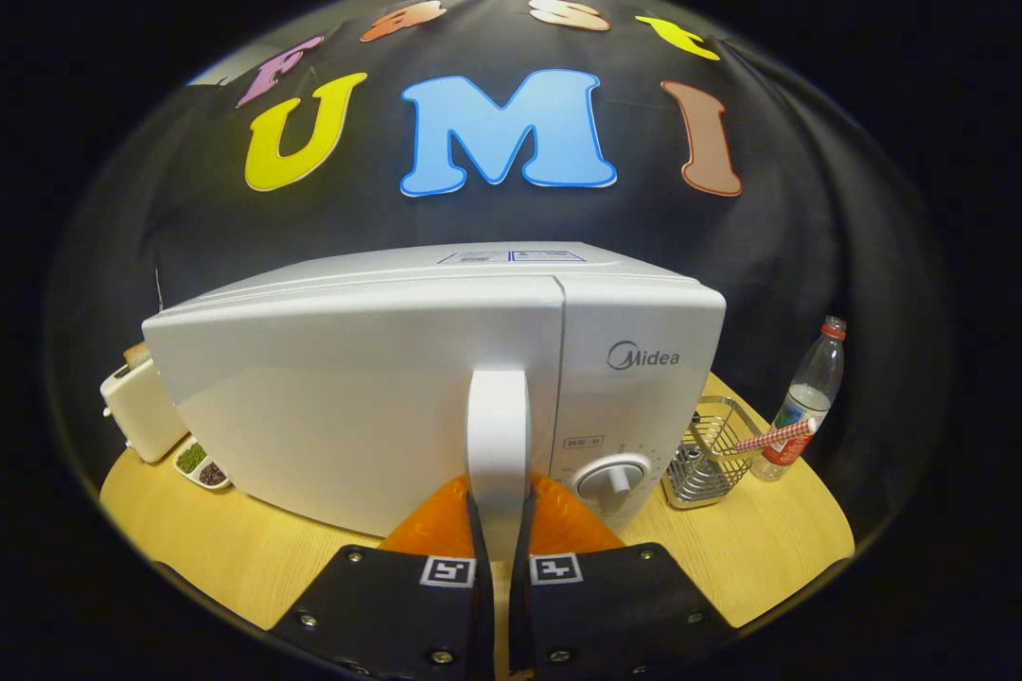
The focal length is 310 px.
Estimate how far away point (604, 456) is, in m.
0.13
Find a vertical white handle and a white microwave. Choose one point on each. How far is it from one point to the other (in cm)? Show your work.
Vertical white handle: pixel (499, 426), depth ≈ 10.2 cm
White microwave: pixel (645, 322), depth ≈ 10.5 cm
Offset across the image ≈ 6.8 cm
Depth offset = 10.5 - 10.2 = 0.3 cm
Straight-line distance = √(offset across the image² + depth offset²) = √(6.8² + 0.3²) = 6.8 cm
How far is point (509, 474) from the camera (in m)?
0.10
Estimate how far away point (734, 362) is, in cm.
48.0
